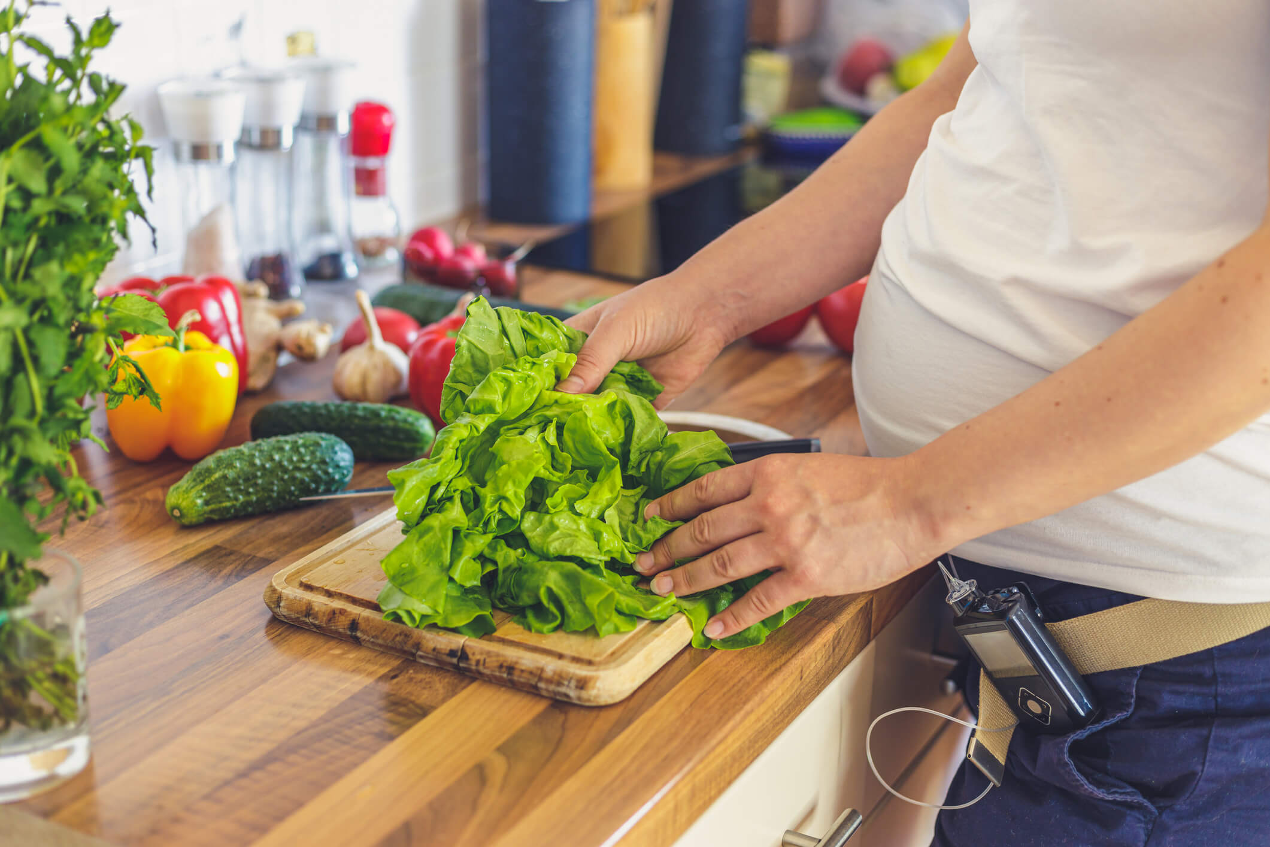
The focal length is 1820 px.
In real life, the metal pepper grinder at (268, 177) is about 0.6 feet long.
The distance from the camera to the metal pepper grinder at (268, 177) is 4.9 feet.
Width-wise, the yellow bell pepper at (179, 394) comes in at 0.3 feet.
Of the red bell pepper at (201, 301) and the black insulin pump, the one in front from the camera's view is the black insulin pump.
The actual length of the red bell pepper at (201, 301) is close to 0.3 feet.
